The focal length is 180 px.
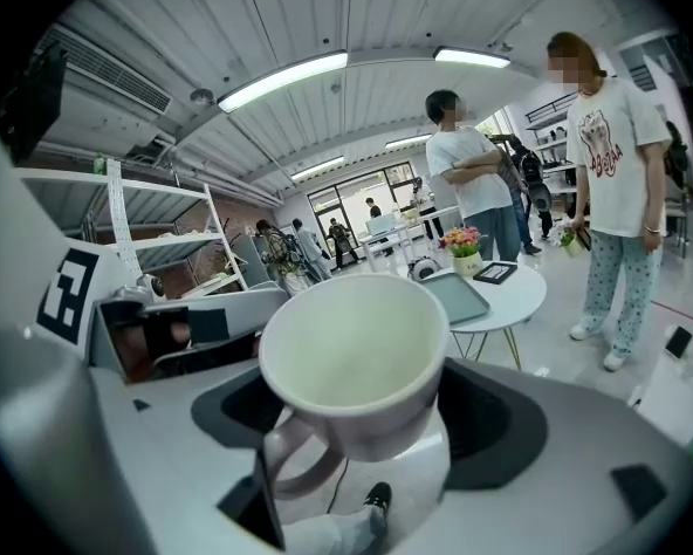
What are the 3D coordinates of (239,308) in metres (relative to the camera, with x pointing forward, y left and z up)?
(0.105, 0.069, -0.020)

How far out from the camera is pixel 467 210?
949 millimetres

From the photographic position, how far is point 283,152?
2883mm

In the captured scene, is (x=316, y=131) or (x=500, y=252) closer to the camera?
(x=500, y=252)

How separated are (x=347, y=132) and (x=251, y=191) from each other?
2259 mm

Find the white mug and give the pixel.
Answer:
(348, 350)

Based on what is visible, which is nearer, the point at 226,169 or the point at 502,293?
the point at 502,293

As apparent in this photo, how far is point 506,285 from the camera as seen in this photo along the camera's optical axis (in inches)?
17.98

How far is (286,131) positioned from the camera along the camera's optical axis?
227.9cm

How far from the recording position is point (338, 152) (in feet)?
12.030

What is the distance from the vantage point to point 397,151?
14.570ft

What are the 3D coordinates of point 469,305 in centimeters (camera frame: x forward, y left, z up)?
(45.9, -36.8, -8.5)

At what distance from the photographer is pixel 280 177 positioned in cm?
372.7

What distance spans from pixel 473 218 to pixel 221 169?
369.4 cm

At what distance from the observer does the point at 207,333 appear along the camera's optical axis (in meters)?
0.086

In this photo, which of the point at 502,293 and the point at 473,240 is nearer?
the point at 502,293

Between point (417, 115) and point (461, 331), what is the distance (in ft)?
14.536

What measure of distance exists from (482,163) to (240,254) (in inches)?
110.34
